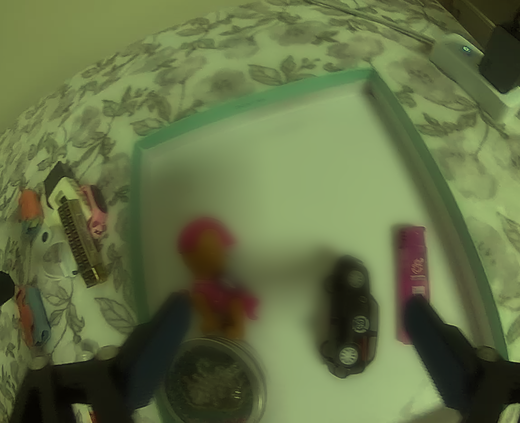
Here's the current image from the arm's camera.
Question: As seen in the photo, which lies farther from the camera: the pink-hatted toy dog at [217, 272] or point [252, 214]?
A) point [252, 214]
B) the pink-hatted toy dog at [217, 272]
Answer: A

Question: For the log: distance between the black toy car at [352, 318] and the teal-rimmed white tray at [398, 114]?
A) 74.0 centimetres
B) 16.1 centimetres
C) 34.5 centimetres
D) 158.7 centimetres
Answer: B

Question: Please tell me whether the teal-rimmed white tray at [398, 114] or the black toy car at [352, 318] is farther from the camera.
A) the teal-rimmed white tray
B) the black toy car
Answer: A

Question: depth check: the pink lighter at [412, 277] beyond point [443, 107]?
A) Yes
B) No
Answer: B

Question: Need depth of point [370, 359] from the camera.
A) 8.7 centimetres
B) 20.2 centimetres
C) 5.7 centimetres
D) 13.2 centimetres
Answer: D

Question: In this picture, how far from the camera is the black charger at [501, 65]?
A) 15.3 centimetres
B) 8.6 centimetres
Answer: A

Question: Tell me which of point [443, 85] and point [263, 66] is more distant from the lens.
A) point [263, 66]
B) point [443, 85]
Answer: A

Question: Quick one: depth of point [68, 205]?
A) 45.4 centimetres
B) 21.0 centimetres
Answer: B

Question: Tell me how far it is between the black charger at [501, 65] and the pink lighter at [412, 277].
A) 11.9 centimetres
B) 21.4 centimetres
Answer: B

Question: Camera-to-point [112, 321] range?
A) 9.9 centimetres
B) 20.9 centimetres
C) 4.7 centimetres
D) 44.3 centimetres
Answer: B

